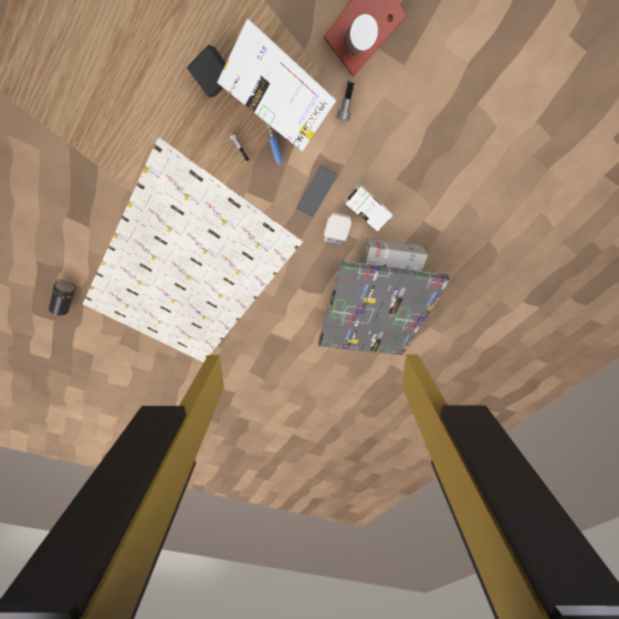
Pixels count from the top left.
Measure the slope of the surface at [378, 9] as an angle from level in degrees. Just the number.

0

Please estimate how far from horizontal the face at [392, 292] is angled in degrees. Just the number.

11

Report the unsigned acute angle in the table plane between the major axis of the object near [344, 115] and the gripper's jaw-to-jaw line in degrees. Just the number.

78

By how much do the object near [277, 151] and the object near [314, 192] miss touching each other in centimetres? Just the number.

4

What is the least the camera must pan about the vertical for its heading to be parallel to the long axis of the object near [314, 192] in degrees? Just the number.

30

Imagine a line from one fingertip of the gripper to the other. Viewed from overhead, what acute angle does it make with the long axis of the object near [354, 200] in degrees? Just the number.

39

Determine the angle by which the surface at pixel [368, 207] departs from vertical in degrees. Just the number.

90

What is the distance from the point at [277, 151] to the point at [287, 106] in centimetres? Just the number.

11

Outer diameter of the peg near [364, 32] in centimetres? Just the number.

2

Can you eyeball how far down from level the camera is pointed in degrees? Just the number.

54

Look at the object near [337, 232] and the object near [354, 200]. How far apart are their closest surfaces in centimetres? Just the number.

1

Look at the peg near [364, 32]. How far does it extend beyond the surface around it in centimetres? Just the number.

6

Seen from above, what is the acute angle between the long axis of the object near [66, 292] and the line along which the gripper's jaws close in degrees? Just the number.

56

